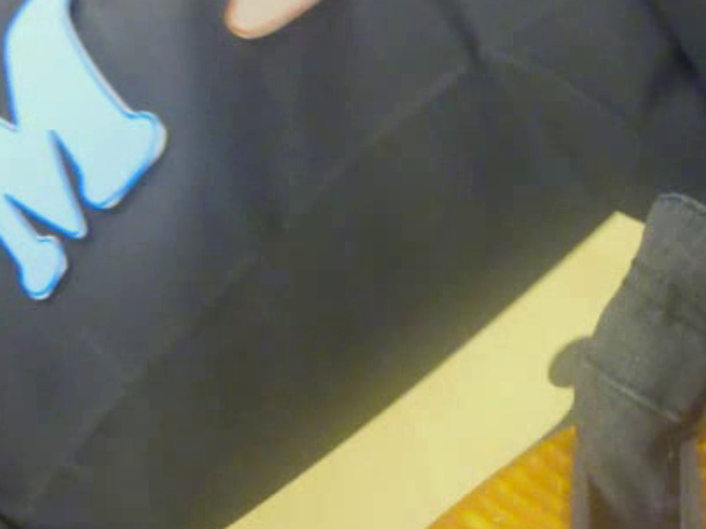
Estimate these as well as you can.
How far does the camera sit from pixel [317, 316]? Use metres.
0.678
How far does the camera sit from pixel [521, 438]? Use metres.
0.397
How far does the camera sit from pixel [414, 328]? Use metres.
0.692
How far does the camera sit from pixel [310, 132]? Use metres.
0.626
How far does the camera sit from pixel [302, 211]? Use metres.
0.644
How far does the camera sit from pixel [214, 167]? Use metres.
0.623
